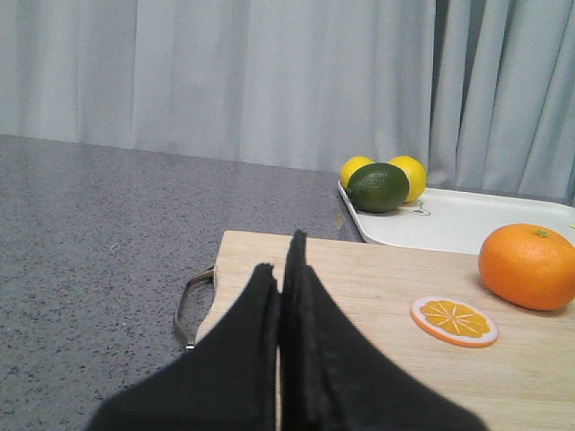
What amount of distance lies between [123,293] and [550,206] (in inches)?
26.02

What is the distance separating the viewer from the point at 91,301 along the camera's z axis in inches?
12.04

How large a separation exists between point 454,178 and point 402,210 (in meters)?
0.259

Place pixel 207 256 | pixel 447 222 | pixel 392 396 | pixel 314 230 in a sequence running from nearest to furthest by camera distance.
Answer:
pixel 392 396 < pixel 207 256 < pixel 314 230 < pixel 447 222

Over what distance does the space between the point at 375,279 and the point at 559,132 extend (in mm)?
641

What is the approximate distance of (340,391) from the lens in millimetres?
63

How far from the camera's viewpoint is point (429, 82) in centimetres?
73.9

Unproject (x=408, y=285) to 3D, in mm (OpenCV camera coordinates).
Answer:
(97, 73, 358)

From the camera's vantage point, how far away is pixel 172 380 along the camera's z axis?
0.211 feet

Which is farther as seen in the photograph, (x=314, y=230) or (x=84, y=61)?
(x=84, y=61)

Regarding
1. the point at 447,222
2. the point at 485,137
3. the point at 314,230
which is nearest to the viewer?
the point at 314,230

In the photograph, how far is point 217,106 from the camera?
0.746 meters

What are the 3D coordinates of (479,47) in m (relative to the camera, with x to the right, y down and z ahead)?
(0.321, -0.249, 0.746)

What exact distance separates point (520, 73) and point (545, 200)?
229 millimetres

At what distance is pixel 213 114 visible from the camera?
2.458 feet

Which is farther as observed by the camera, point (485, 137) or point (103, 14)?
point (485, 137)

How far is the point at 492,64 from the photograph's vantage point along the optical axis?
75.3 centimetres

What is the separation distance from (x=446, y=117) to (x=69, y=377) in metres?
0.702

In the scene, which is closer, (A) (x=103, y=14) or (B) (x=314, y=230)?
(B) (x=314, y=230)

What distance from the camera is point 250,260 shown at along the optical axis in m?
0.361

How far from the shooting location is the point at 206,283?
0.348 m

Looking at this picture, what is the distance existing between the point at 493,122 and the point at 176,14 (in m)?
0.570

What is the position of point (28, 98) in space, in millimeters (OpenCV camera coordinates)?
(-422, -158, 721)
